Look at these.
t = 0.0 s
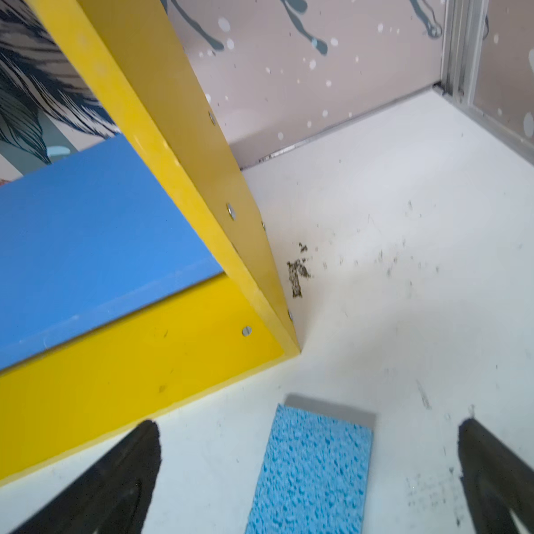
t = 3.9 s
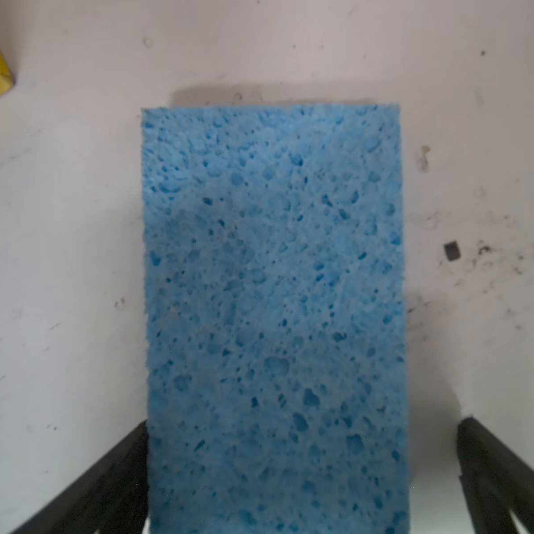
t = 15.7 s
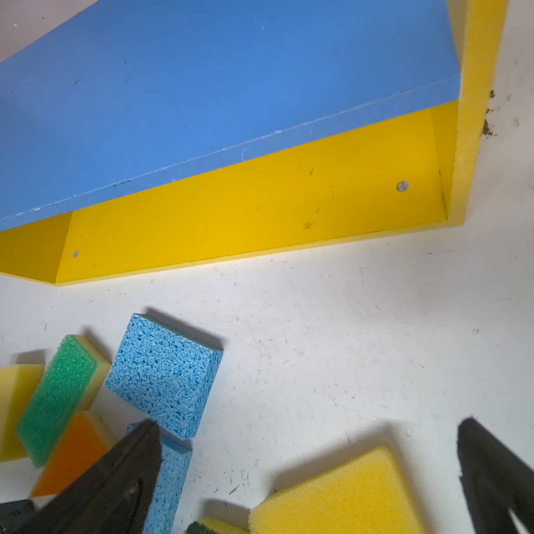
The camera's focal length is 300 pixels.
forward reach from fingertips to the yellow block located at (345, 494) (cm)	5
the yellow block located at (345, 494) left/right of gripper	right
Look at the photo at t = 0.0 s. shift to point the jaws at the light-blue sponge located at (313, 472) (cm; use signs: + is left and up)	0, -13
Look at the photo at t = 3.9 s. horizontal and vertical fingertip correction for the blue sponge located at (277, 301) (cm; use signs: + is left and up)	1, 4
